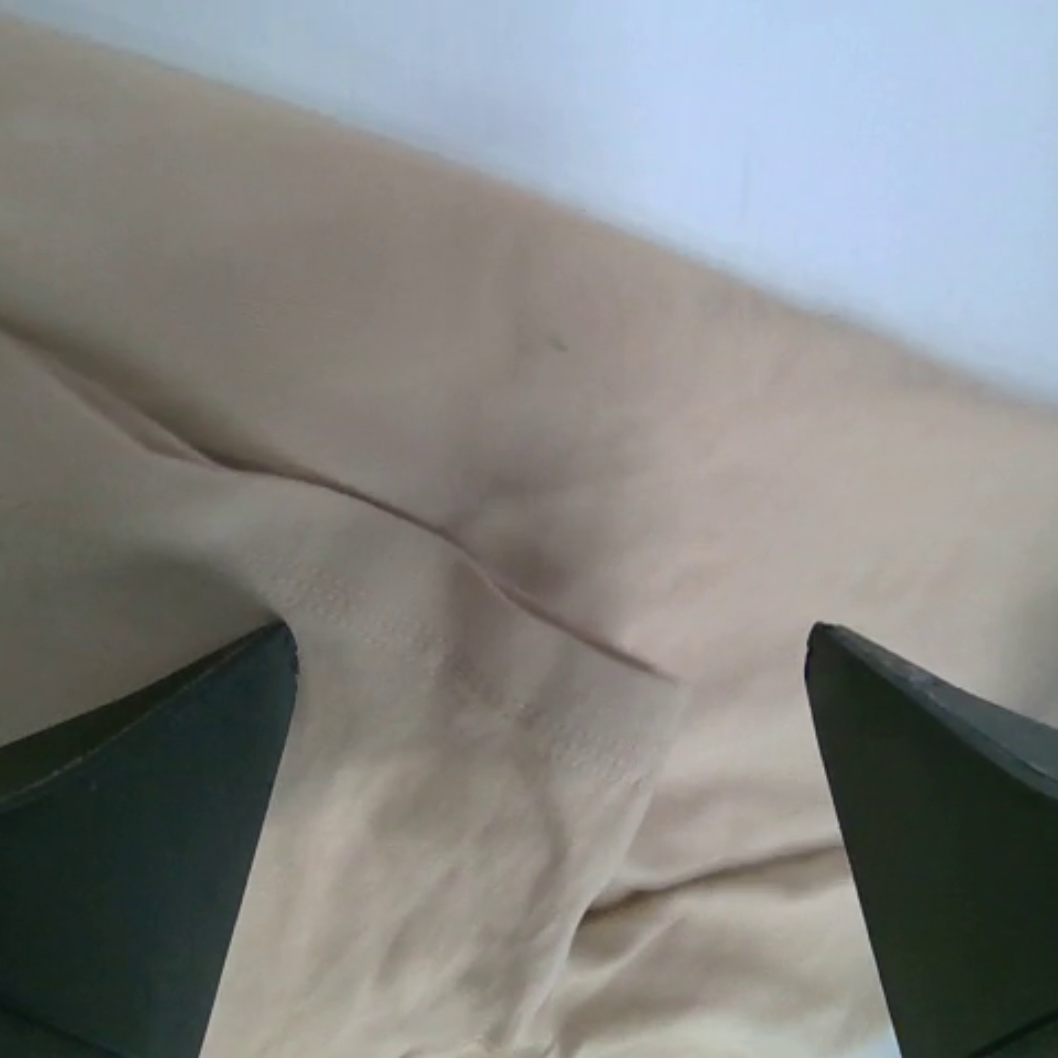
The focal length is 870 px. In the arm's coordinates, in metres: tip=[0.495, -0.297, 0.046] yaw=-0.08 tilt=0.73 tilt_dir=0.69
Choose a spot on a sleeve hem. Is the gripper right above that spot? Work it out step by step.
Sleeve hem: pixel (508, 673)
Where the gripper would land: (477, 587)
Gap right in the image ≈ 0.006 m
Gap up in the image ≈ -0.021 m
Image right, in the arm's axes = (cos(yaw), sin(yaw)) = (cos(-0.08), sin(-0.08)) = (0.997, -0.080)
Image up, in the arm's axes = (-sin(yaw), cos(yaw)) = (0.080, 0.997)
Move = gap right * image right + gap up * image up = 0.006 * (0.997, -0.080) + (-0.021) * (0.080, 0.997) = (0.004, -0.021) m
Goal = tip + move = (0.495, -0.297) + (0.004, -0.021) = (0.499, -0.318) m
Length of the move = sqrt(0.004^2 + (-0.021)^2) = 0.021 m
Lined up (within 0.02 m)? 0.021 >= 0.02, so no
